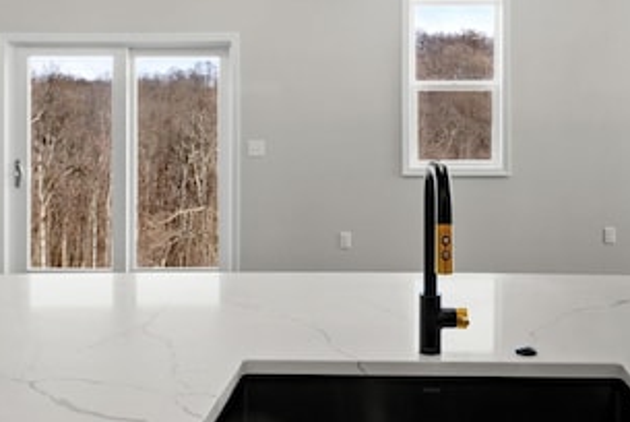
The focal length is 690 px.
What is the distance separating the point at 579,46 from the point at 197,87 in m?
2.73

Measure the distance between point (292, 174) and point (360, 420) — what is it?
149 inches

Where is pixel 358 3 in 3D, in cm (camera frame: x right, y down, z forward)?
(31, -146, 468)

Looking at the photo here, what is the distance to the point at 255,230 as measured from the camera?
195 inches

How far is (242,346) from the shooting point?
124cm

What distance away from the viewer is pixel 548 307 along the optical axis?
145cm

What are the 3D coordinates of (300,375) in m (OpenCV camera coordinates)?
(-0.02, 0.27, 1.17)

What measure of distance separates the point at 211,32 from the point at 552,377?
13.7ft

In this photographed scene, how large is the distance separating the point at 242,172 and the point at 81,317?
3521 mm

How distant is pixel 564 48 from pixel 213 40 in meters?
2.47

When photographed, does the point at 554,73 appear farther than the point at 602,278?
Yes

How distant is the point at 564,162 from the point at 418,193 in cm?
106

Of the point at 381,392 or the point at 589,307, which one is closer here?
the point at 381,392

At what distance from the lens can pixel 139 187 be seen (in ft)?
16.9

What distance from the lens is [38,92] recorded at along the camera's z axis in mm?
5138

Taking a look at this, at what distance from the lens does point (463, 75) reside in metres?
4.76

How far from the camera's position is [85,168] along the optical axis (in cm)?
516

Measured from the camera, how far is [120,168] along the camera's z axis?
16.7ft

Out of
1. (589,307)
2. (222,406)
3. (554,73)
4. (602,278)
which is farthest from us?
(554,73)

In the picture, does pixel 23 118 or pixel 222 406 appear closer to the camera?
pixel 222 406

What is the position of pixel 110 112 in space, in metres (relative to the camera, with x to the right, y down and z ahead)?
(-1.45, -0.72, 5.08)

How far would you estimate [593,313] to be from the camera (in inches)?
54.4

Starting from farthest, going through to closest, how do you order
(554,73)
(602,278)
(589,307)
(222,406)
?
1. (554,73)
2. (602,278)
3. (589,307)
4. (222,406)
